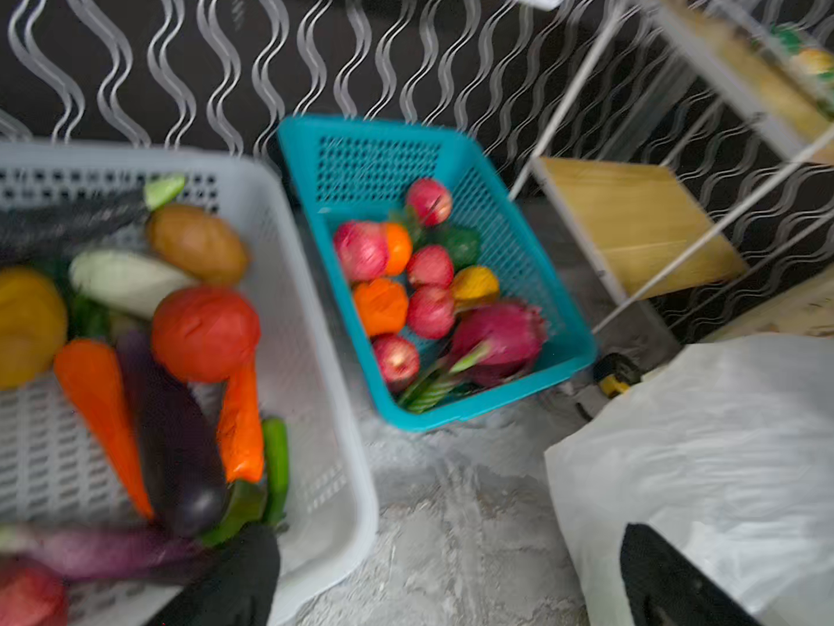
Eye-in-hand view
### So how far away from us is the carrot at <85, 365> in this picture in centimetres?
I'd say 29.5 cm.

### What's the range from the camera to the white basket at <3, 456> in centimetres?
Looks like 27.7 cm.

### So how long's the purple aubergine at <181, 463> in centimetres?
Roughly 13.0 cm at its longest.

